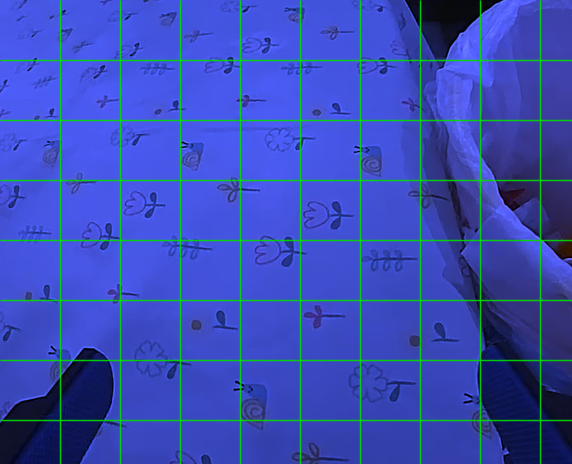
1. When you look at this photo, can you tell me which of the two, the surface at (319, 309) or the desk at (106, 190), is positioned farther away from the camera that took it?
The desk at (106, 190)
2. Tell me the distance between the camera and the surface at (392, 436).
Around 17.9 cm
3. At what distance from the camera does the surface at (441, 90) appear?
Around 22.4 cm
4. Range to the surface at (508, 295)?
Around 19.0 cm
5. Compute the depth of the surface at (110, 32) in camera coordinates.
Around 33.0 cm
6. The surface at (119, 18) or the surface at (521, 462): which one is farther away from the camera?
The surface at (119, 18)
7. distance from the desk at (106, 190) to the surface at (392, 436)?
Around 19.6 cm
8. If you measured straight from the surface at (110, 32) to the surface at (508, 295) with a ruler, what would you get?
Around 33.0 cm
